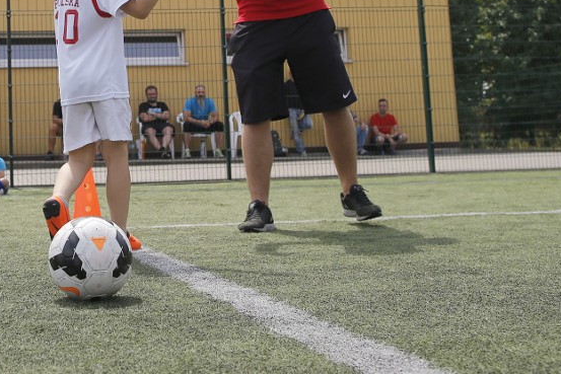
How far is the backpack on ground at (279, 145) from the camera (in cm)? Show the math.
Endpoints: (276, 130), (279, 157)
Physical size ≈ 34.8 cm
Apparent size = √((279 - 276)² + (157 - 130)²) = 27 px
Focal length ≈ 800 px
Depth = focal length × physical size / apparent size = 800 × 34.8 / 27 = 1031.1 cm
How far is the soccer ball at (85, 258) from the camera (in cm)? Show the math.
Endpoints: (48, 258), (133, 258)
Physical size ≈ 26.6 cm
Apparent size = 133 - 48 = 85 px
Depth = focal length × physical size / apparent size = 800 × 26.6 / 85 = 250.4 cm
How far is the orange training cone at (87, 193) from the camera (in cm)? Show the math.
Endpoints: (89, 169), (91, 216)
Physical size ≈ 20.4 cm
Apparent size = √((91 - 89)² + (216 - 169)²) = 47 px
Depth = focal length × physical size / apparent size = 800 × 20.4 / 47 = 347.2 cm
